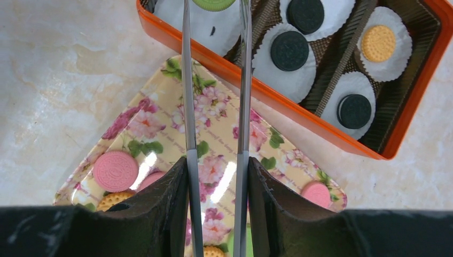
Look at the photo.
- The camera is staying still. Which way should the pink cookie at pixel (115, 169) move so it's centred from side to side in the photo?
- Right
- Relative to the orange box at pixel (167, 35), is the floral tray at pixel (145, 133) up or down in the image?
- Down
- Does the width of the pink cookie at pixel (115, 169) fall short of 70 mm? Yes or no?
- Yes
